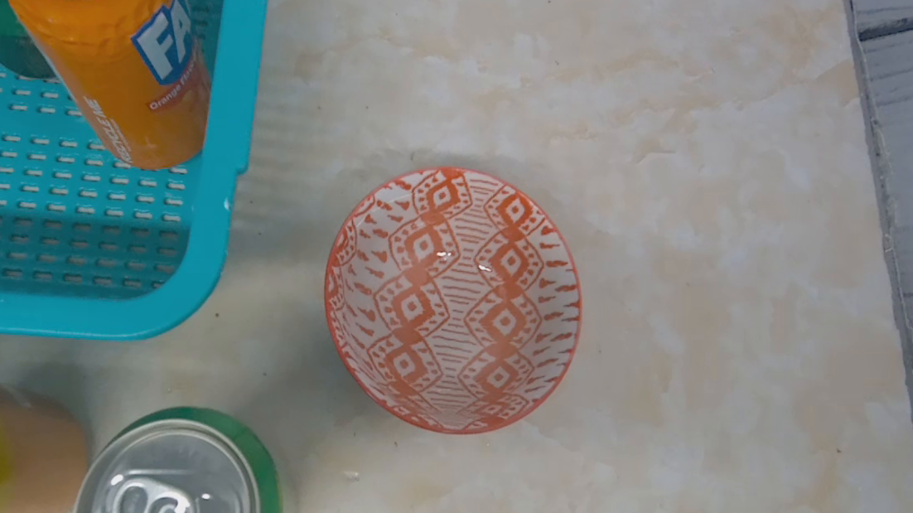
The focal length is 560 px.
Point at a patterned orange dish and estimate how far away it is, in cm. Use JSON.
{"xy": [449, 270], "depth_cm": 29.3}
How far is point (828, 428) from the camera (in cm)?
30.5
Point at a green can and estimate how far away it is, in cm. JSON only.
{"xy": [179, 502], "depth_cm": 16.7}
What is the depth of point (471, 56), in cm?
33.8
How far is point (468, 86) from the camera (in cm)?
33.4
